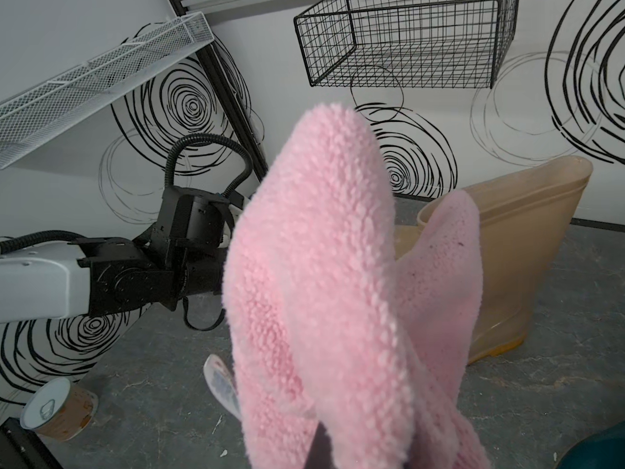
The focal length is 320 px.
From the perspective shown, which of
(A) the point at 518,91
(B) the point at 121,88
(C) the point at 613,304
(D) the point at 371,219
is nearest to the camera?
(D) the point at 371,219

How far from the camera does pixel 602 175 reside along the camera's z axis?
495 mm

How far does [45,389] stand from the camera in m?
0.60

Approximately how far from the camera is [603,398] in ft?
1.17

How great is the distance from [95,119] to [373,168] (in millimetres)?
778

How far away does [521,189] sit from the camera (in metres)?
0.28

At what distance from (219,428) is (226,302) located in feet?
1.65

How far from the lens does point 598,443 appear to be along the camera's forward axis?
0.30m

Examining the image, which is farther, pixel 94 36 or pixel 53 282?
pixel 94 36

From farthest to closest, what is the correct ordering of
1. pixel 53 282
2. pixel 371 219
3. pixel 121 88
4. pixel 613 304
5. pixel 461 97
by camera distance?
pixel 121 88
pixel 461 97
pixel 613 304
pixel 53 282
pixel 371 219

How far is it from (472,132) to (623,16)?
0.25 m

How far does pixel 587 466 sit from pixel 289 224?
43.2 cm

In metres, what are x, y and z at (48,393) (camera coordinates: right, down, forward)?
(-0.430, 0.246, 0.590)

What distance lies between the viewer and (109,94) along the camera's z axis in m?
0.63

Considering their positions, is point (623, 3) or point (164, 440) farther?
point (164, 440)

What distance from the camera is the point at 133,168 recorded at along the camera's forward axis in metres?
0.76

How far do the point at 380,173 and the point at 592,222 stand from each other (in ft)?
2.29

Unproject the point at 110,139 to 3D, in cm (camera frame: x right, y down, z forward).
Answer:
(-40.4, -18.0, 71.8)

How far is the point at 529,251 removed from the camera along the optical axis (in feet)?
1.01

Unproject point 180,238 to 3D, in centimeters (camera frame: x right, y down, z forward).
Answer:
(-15.1, 0.4, 40.1)

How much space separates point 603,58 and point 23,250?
0.72 metres

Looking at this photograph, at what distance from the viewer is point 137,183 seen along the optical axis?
769mm

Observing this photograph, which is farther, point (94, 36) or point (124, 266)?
point (94, 36)
